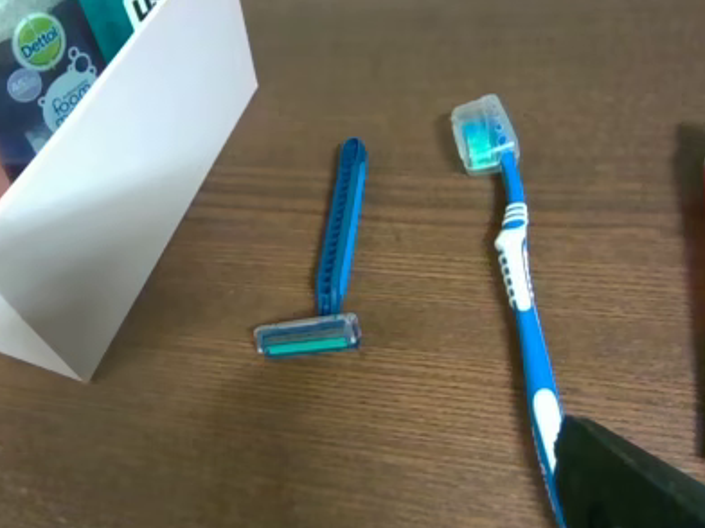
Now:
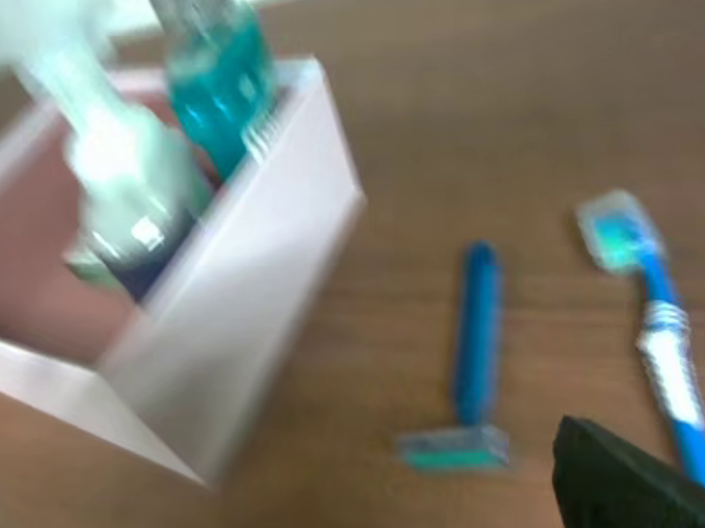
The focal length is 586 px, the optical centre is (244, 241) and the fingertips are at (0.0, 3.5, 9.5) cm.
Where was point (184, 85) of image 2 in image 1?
out of view
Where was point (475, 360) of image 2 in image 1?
[339, 253]
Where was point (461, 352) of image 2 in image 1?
[327, 246]
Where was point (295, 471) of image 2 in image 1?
[162, 364]
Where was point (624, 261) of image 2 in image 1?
[486, 163]
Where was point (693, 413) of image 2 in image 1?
[529, 303]
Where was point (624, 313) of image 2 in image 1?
[480, 212]
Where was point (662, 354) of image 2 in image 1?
[511, 251]
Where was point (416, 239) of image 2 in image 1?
[297, 135]
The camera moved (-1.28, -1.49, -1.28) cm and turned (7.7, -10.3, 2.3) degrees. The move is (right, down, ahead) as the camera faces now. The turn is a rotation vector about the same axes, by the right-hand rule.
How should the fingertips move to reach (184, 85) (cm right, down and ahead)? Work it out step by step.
Same point in image 1: out of view, so can't triangulate
Estimated depth ≈ 24.6 cm
Right of the camera = (x − centre x) × depth / focal length = (184 − 244) × 24.6 / 586 = -2.5 cm
Down from the camera = (y − centre y) × depth / focal length = (85 − 241) × 24.6 / 586 = -6.5 cm
Offset = (right, down, depth) − fingertips = (-2.5, -6.5, 24.6) − (0.0, 3.5, 9.5) = (-2.5, -10.0, 15.1) cm
Is that point where the fingertips would close? no
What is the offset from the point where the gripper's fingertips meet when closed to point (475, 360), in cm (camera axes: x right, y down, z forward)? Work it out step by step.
Same point in image 1: (339, 253)
Lens distortion: small
Without the rotation = (339, 253) rotated by (-7.7, 10.3, -2.3) degrees = (456, 329)
Disparity in y = 329 − 360 = -31 px
Pixels from centre = 329 − 241 = 88 px
Depth = (focal length × move down − pixels from centre × move ahead) / disparity = (586 × (-1.49) − 88 × (-1.28)) / (-31) = (-873.14 − (-112.64)) / (-31) = -760.5 / (-31) = 24.5 cm
Right of the camera = (x − centre x) × depth / focal length = (475 − 244) × 24.5 / 586 = 9.7 cm
Down from the camera = (y − centre y) × depth / focal length = (360 − 241) × 24.5 / 586 = 5.0 cm
Offset = (right, down, depth) − fingertips = (9.7, 5.0, 24.5) − (0.0, 3.5, 9.5) = (9.7, 1.5, 15.0) cm
Is that point where the fingertips would close? no
